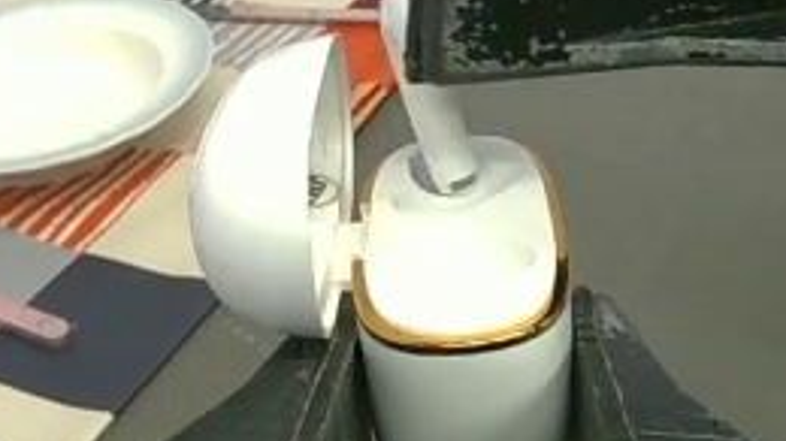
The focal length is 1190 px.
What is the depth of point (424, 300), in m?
0.117
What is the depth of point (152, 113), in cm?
65.0
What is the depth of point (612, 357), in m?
0.120
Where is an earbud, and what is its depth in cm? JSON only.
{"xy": [436, 122], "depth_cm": 13.1}
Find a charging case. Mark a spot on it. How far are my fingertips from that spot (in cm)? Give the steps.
Where the fingertips would meet: pixel (470, 323), depth ≈ 14.9 cm
Charging case: pixel (457, 276), depth ≈ 12.0 cm
Ahead = object depth - fingertip depth = 12.0 - 14.9 = -2.9 cm
Right of the fingertips ≈ -0.1 cm
Down from the fingertips ≈ -0.8 cm
Straight-line distance = √(ahead² + right² + down²) = √((-2.9)² + (-0.1)² + (-0.8)²) = 3.0 cm
